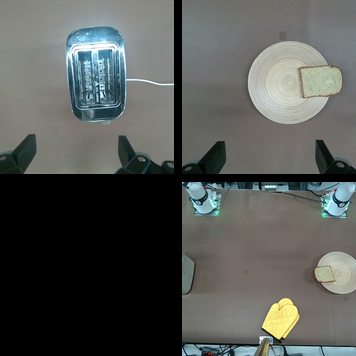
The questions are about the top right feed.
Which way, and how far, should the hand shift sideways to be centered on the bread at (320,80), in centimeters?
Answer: right 14.9
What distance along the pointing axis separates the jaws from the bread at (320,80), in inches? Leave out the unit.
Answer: 14.7
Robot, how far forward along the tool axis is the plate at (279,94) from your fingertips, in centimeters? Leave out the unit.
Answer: 41.7
